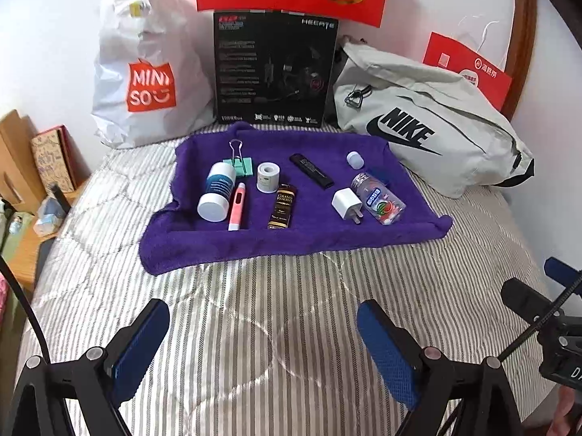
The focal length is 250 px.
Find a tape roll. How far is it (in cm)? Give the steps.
Position in the image: (268, 177)
Opposite edges: (267, 193), (269, 162)
Apparent size = √((269 - 267)² + (193 - 162)²) = 31 px
Physical size ≈ 4.2 cm
Depth = focal length × physical size / apparent size = 250 × 4.2 / 31 = 33.9 cm
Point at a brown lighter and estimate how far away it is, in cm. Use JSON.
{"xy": [283, 208], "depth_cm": 30.0}
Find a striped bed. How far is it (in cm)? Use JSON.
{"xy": [267, 356], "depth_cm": 20.6}
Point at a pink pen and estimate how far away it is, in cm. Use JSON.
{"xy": [238, 212], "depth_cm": 28.7}
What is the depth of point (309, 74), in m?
0.369
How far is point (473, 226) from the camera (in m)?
0.314
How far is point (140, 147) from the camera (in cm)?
41.3
